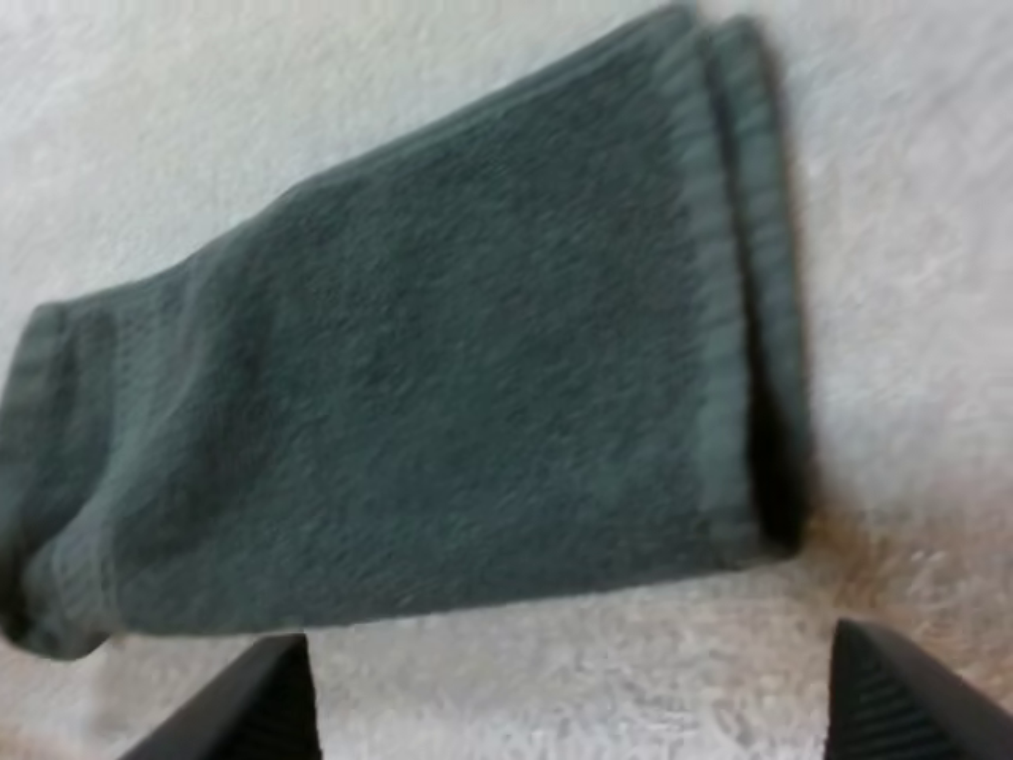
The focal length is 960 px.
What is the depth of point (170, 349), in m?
0.345
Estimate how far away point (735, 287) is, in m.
0.228
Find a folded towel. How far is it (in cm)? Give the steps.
Pixel: (412, 410)
Opposite edges: (364, 155), (423, 614)
Size in the image = √((423 − 364)² + (614 − 155)²) = 463 px
Physical size ≈ 14.2 cm
Depth = focal length × physical size / size in the image = 960 × 14.2 / 463 = 29.4 cm
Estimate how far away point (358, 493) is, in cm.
28.4
